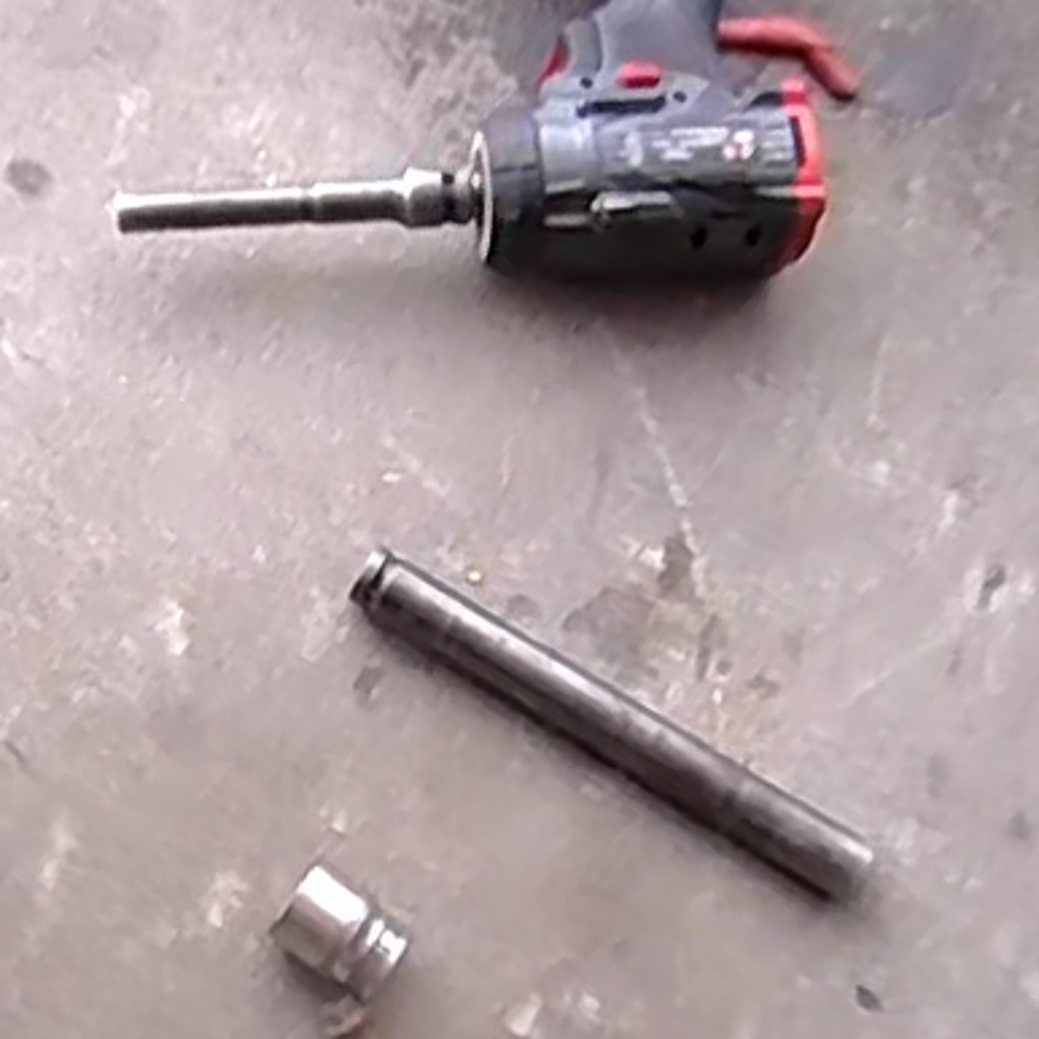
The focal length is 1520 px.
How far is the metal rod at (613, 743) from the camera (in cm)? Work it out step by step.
Edge pixels: (357, 573), (868, 882)
Physical size: about 20.5 cm
Apparent size = sqrt((868 - 357)^2 + (882 - 573)^2) = 597 px
Distance = focal length * physical size / apparent size = 1520 * 20.5 / 597 = 52.2 cm
